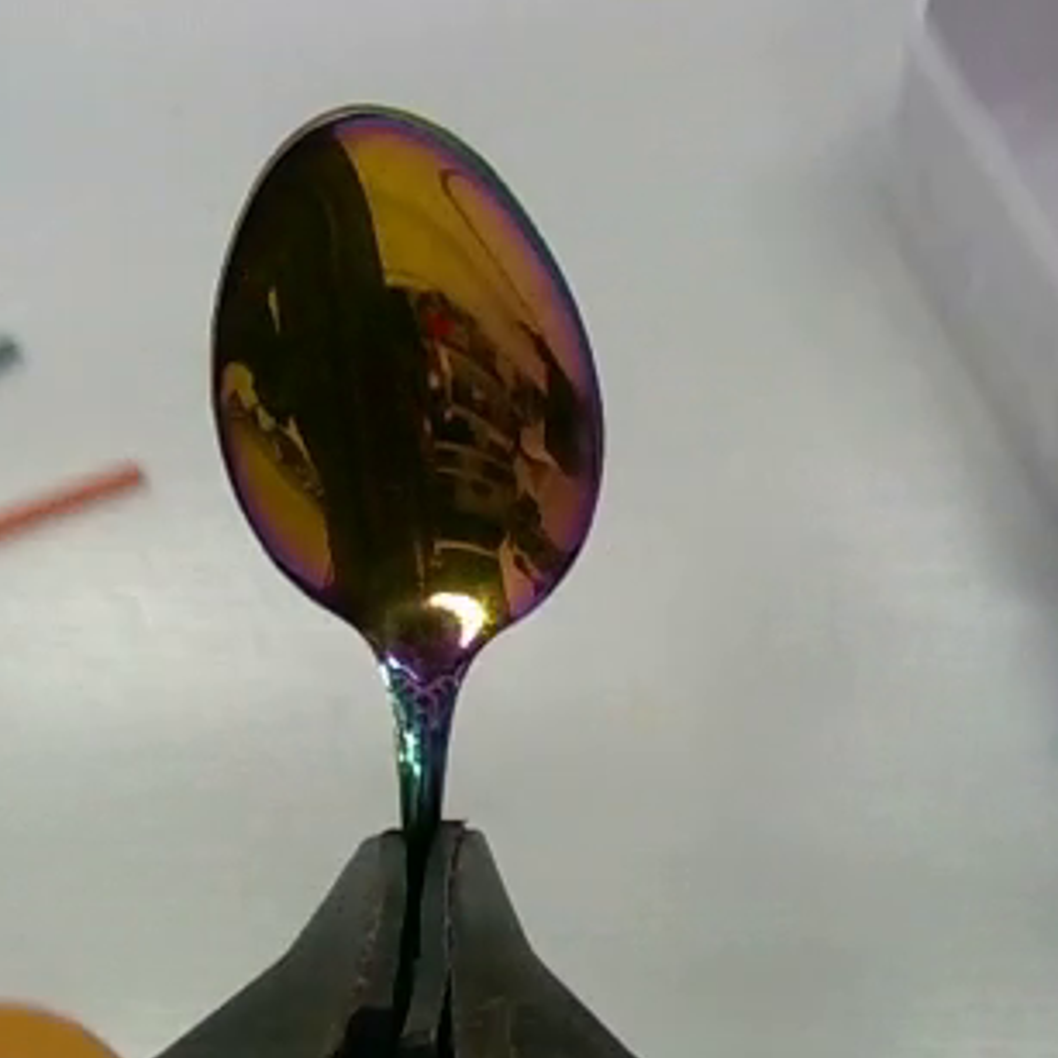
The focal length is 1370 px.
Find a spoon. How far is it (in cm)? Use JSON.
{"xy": [404, 377], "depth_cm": 10.9}
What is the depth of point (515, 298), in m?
0.11
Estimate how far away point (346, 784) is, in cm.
28.5
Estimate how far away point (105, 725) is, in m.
0.29
